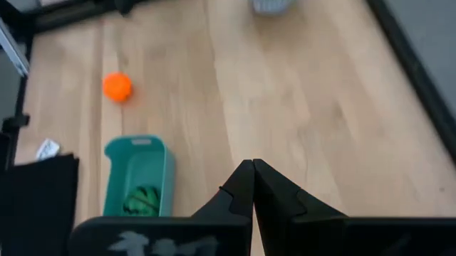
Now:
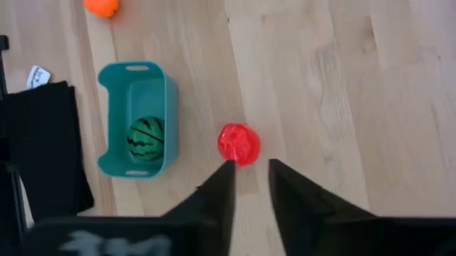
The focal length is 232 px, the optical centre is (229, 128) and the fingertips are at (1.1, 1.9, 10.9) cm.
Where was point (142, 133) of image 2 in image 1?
[139, 200]
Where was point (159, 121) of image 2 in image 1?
[155, 190]
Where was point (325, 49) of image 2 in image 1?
[305, 128]
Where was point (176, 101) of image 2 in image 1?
[173, 170]
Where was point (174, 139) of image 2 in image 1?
[168, 207]
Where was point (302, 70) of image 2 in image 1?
[286, 145]
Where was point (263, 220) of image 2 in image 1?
out of view
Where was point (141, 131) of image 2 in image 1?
[138, 199]
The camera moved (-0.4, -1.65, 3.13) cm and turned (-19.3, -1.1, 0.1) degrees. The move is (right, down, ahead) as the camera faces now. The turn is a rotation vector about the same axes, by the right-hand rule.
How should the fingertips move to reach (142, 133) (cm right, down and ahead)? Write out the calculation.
Match in image 1: (139, 200)
Lens distortion: small, but the parallax is too slight for a reliable depth
Depth by eye ≈ 30.1 cm
Right of the camera = (x - centre x) * depth / focal length = (142 - 229) * 30.1 / 232 = -11.3 cm
Down from the camera = (y - centre y) * depth / focal length = (133 - 128) * 30.1 / 232 = 0.6 cm
Offset = (right, down, depth) - fingertips = (-11.3, 0.6, 30.1) - (1.1, 1.9, 10.9) = (-12.4, -1.3, 19.2) cm
If I closed now, would that point be between the fingertips? no
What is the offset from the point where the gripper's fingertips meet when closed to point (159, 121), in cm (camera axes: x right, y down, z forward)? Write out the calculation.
Match in image 1: (155, 190)
Lens distortion: small, but the parallax is too slight for a reliable depth
Depth by eye ≈ 31.4 cm
Right of the camera = (x - centre x) * depth / focal length = (159 - 229) * 31.4 / 232 = -9.5 cm
Down from the camera = (y - centre y) * depth / focal length = (121 - 128) * 31.4 / 232 = -0.9 cm
Offset = (right, down, depth) - fingertips = (-9.5, -0.9, 31.4) - (1.1, 1.9, 10.9) = (-10.6, -2.8, 20.5) cm
If I closed now, would that point be between the fingertips? no
